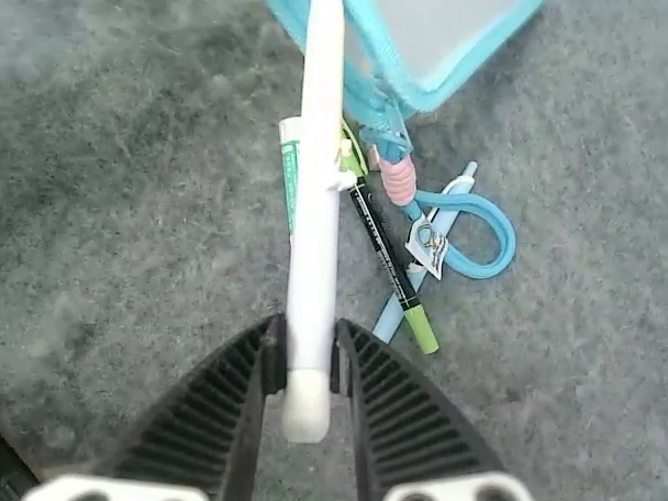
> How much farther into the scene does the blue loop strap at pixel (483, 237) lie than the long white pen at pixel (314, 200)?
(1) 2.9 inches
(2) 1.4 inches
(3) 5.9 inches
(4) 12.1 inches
(3)
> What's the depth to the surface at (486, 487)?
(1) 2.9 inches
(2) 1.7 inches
(1)
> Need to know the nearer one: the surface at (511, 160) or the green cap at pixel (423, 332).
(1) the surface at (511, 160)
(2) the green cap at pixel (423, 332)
(2)
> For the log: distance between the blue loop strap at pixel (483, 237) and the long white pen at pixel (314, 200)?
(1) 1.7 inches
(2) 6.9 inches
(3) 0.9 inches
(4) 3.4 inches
(2)
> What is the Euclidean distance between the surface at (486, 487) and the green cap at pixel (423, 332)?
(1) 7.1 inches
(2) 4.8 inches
(1)
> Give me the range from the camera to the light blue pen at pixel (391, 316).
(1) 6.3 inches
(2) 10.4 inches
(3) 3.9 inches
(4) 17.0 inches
(2)
